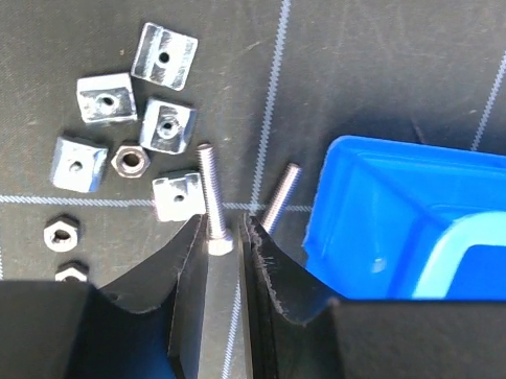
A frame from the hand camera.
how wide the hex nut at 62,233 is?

1.4 centimeters

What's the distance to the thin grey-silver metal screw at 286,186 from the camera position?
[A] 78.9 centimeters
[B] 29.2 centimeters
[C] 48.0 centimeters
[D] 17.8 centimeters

D

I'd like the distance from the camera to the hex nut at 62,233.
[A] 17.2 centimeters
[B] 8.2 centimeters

A

